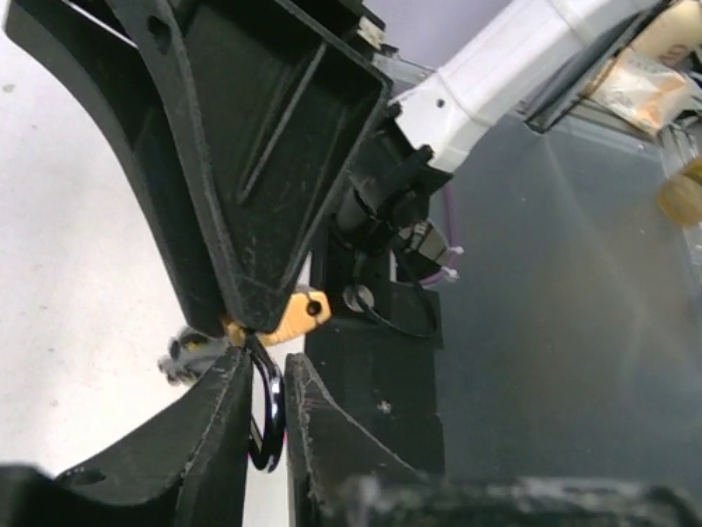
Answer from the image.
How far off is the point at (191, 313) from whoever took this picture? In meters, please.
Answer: 0.178 meters
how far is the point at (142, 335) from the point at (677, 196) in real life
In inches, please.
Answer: 27.9 inches
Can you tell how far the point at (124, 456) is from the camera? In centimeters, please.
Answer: 7.9 centimeters
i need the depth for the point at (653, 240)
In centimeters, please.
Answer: 81.3 centimeters
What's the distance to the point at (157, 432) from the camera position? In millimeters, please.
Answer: 88 millimeters
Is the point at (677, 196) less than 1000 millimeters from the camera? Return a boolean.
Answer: true
